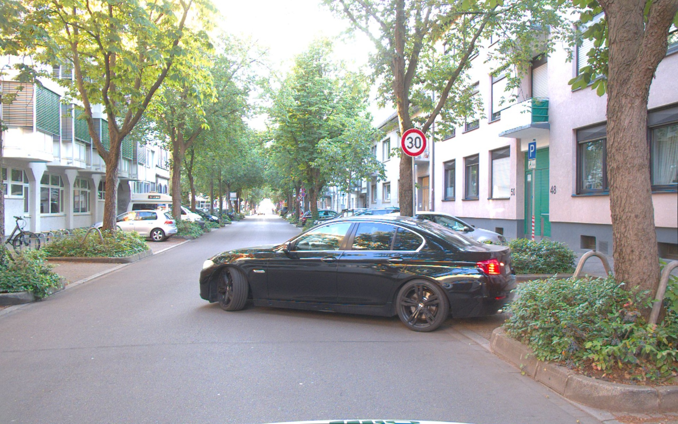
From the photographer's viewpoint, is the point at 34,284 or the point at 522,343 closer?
the point at 522,343

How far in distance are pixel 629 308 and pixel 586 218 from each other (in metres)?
12.1

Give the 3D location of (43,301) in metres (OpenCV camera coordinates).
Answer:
(-5.29, 1.56, 10.01)

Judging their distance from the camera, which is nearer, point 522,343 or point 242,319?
point 522,343

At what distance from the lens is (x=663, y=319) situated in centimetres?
510

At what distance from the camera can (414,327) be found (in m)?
7.40

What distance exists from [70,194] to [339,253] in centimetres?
2759

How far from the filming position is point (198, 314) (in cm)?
845

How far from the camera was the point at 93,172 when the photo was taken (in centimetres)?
3264

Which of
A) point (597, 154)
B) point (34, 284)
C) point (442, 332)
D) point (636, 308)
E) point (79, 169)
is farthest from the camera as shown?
point (79, 169)

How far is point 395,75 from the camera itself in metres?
13.6

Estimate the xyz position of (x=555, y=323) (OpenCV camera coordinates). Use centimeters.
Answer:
(225, 117, 607)

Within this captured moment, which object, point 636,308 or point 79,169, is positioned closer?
point 636,308

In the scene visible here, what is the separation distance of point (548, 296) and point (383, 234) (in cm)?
350

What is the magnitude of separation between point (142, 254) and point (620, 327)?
16.2 m

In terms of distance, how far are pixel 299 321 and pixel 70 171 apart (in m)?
27.4

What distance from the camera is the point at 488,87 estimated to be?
78.4ft

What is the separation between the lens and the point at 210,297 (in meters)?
8.79

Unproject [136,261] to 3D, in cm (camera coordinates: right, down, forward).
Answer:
(-645, 156, 1770)

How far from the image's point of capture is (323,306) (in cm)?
800

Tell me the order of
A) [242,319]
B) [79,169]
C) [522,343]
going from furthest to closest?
[79,169]
[242,319]
[522,343]

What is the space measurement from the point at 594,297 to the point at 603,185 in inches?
478

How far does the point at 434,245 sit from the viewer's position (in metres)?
7.56
